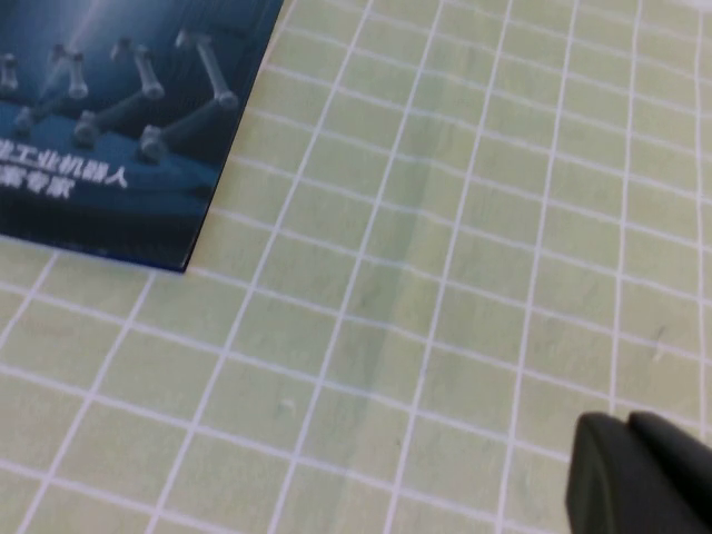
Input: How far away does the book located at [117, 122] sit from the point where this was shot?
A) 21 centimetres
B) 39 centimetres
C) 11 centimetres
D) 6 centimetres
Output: B) 39 centimetres
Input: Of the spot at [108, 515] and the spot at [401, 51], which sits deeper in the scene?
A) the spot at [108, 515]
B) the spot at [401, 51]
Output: B) the spot at [401, 51]
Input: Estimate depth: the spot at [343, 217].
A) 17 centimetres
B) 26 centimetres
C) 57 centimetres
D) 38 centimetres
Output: D) 38 centimetres
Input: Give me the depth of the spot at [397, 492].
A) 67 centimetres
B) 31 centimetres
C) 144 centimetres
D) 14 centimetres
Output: B) 31 centimetres
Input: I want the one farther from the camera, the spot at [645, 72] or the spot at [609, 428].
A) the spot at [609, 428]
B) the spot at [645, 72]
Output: B) the spot at [645, 72]
